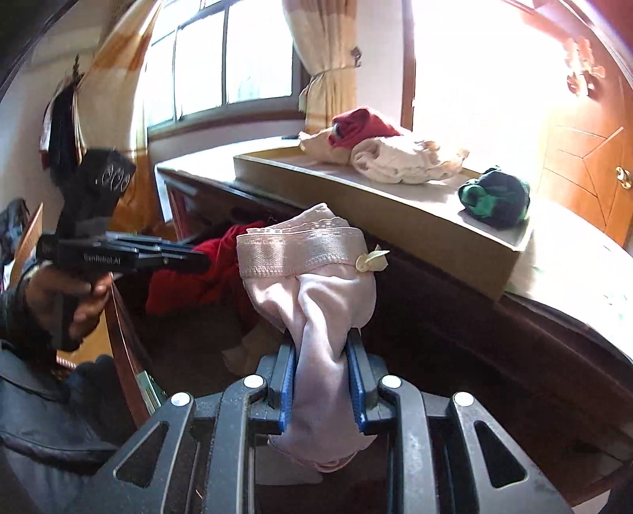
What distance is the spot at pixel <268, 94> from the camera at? The depth is 118.7 cm.
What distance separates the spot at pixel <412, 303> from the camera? Around 14.7 cm.
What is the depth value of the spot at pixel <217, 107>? Maybe 128.1 cm.
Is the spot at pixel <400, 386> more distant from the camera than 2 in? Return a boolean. true
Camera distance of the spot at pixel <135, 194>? Roughly 150.4 cm from the viewpoint.
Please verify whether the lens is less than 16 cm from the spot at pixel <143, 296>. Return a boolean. false
